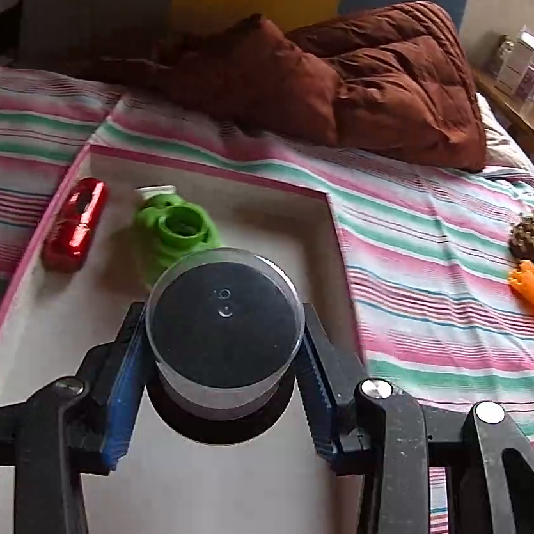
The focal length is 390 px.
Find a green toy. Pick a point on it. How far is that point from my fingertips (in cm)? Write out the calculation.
Where the fingertips would meet: at (218, 311), depth ≈ 13.1 cm
Green toy: at (171, 227), depth ≈ 22.9 cm
Forward = object depth - fingertip depth = 22.9 - 13.1 = 9.8 cm
Right of the fingertips ≈ -2.8 cm
Down from the fingertips ≈ -2.4 cm
Distance = √(forward² + right² + down²) = √(9.8² + (-2.8)² + (-2.4)²) = 10.5 cm
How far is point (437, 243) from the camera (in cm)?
34.7
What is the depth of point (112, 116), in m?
0.350
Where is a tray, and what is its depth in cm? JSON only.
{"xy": [185, 517], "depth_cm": 14.0}
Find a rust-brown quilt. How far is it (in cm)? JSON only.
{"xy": [381, 80], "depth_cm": 45.5}
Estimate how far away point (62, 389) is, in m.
0.072
